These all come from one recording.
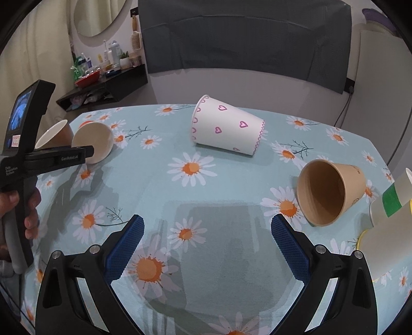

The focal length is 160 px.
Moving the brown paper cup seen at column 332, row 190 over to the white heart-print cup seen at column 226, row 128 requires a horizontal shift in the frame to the left.
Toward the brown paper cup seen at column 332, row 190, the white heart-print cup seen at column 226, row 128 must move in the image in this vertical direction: down.
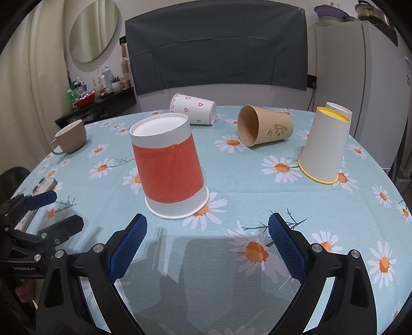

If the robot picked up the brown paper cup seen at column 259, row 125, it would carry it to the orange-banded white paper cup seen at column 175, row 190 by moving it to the left in the frame.
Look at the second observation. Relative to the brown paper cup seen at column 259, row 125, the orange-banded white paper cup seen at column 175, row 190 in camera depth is closer.
